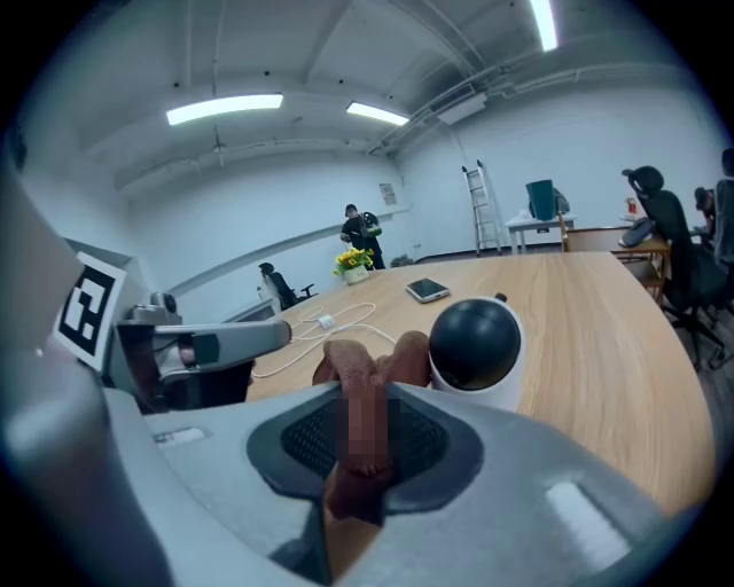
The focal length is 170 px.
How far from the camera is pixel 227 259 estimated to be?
2128 mm

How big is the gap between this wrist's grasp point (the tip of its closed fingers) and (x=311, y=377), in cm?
20.7

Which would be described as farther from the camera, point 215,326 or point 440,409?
point 215,326

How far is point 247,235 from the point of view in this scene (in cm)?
227.0

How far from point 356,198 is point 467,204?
2.388 metres

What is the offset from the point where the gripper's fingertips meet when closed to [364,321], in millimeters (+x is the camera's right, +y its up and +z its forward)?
(-5, -13, 312)

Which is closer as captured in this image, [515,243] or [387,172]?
[515,243]

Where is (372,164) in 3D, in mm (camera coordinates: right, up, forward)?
(78, 3096, 3557)

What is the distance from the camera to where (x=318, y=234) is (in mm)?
2962

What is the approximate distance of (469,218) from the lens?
3272 mm

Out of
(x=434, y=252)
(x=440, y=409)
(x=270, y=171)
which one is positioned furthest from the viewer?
(x=434, y=252)

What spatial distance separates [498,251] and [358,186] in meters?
3.199

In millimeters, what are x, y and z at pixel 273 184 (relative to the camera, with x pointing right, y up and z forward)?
(-1603, 1860, 2409)

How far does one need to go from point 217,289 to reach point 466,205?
484.1 cm

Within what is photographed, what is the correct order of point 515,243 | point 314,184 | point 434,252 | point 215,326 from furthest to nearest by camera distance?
point 434,252
point 314,184
point 515,243
point 215,326

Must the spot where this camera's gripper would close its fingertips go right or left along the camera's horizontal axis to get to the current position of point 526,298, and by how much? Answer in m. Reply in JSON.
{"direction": "right", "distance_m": 0.290}

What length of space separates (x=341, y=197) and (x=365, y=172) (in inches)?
39.61

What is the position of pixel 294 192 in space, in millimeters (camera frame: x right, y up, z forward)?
(-1303, 1788, 2629)

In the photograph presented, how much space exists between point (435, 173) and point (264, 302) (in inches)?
168.04

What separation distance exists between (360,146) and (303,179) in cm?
154.6

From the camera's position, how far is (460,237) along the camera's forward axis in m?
3.626

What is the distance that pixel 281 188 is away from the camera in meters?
2.498

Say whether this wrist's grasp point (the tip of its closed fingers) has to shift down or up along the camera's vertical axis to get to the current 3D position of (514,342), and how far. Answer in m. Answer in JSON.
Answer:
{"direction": "up", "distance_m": 0.026}

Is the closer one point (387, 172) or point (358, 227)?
point (358, 227)

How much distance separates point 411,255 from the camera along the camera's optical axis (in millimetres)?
4434

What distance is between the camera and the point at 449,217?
3.623 m

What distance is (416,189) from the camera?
3911mm
